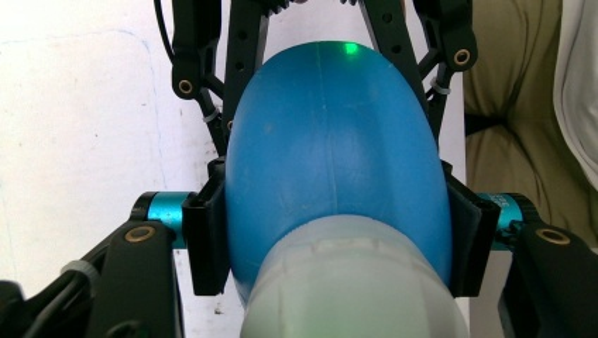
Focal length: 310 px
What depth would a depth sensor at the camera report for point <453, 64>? 0.105 m.
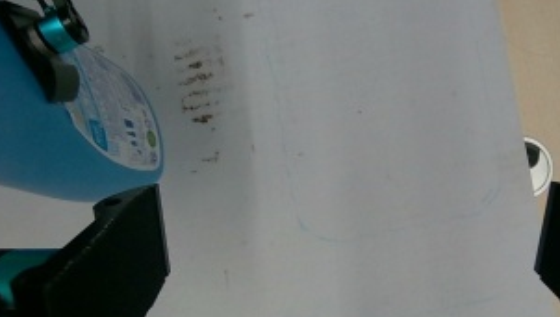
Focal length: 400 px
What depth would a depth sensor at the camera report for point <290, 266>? 0.325 m.
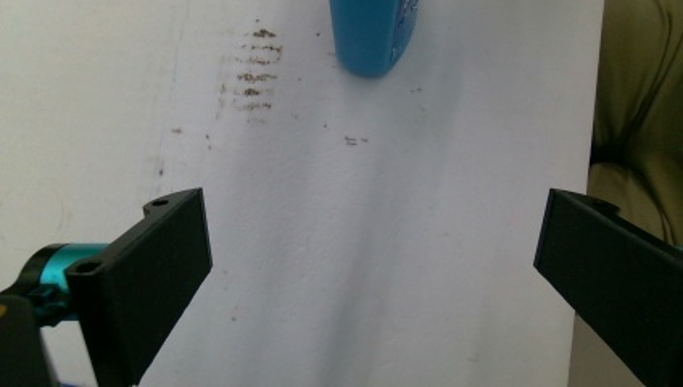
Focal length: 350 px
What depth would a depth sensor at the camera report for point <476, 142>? 0.242 m.
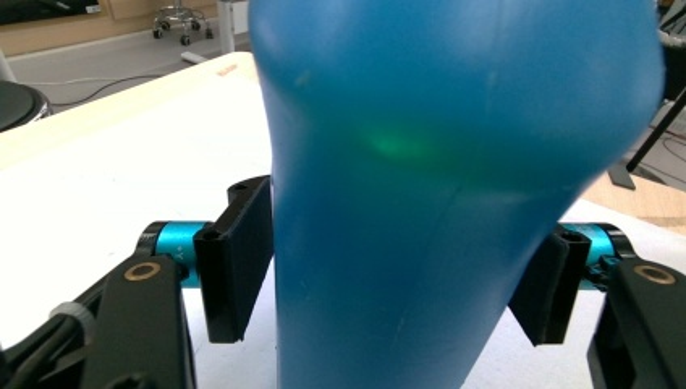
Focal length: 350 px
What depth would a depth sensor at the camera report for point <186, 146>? 0.287 m.
